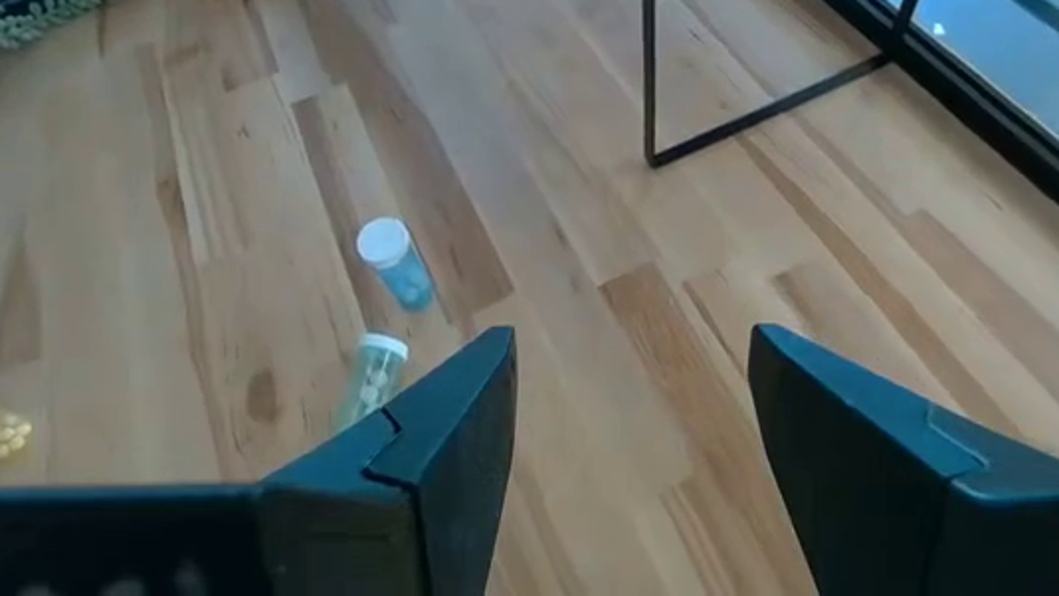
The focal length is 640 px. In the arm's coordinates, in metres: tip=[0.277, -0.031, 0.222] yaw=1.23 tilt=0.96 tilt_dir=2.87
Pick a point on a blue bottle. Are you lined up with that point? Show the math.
Blue bottle: at (386, 250)
Going straight down, the gripper lands at: (651, 557)
Error right in the picture ≈ -0.128 m
Error up in the picture ≈ 0.135 m
Picture right, in the arm's axes = (cos(yaw), sin(yaw)) = (cos(1.23), sin(1.23)) = (0.334, 0.942)
Picture up, in the arm's axes = (-sin(yaw), cos(yaw)) = (-0.942, 0.334)
Move = error right × picture right + error up × picture up = -0.128 × (0.334, 0.942) + 0.135 × (-0.942, 0.334) = (-0.170, -0.075) m
New position = tip + move = (0.277, -0.031) + (-0.170, -0.075) = (0.107, -0.106) m
Distance to move = √((-0.170)² + (-0.075)²) = 0.186 m
Lined up (within 0.02 m)? 0.186 ≥ 0.02, so no
